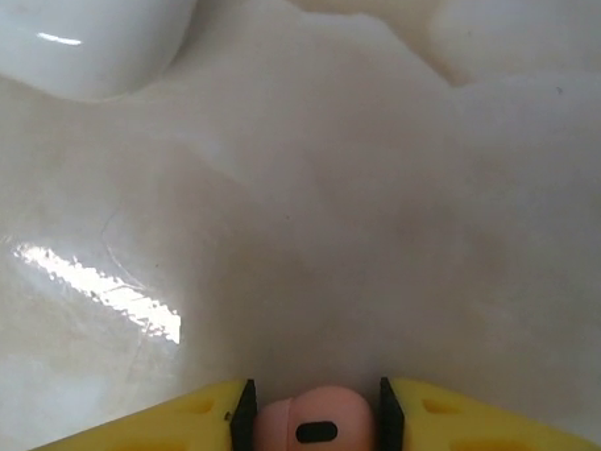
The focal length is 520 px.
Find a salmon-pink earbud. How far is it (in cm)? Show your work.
Position in the image: (314, 435)
Edge pixels: (255, 435), (374, 435)
Apparent size = 374 - 255 = 119 px
Actual size ~ 2.0 cm
Distance from the camera = focal length * actual size / apparent size = 520 * 2.0 / 119 = 8.7 cm
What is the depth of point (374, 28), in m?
0.081
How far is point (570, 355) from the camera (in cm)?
8.9
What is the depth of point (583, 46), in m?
0.079
